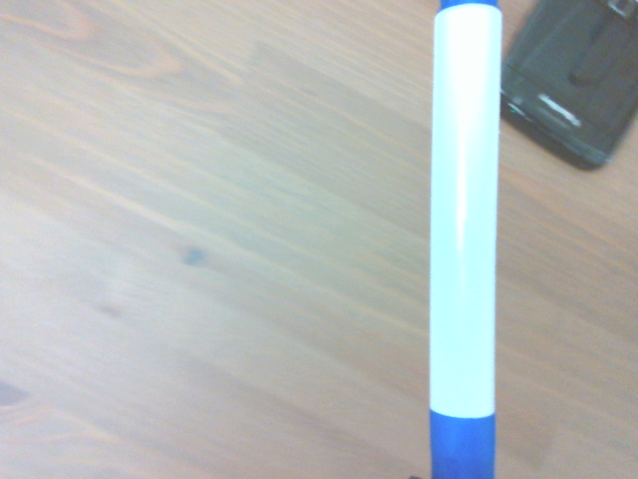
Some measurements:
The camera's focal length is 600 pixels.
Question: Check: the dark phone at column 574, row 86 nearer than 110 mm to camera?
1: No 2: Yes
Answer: 1

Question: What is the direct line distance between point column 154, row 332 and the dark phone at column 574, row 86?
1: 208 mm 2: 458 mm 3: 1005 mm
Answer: 1

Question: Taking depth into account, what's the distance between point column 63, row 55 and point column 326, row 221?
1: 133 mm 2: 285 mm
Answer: 1

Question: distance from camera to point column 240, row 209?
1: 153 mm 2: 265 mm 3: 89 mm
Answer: 2

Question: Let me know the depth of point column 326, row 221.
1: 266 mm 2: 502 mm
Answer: 1

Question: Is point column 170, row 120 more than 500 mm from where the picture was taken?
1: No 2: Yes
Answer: 1

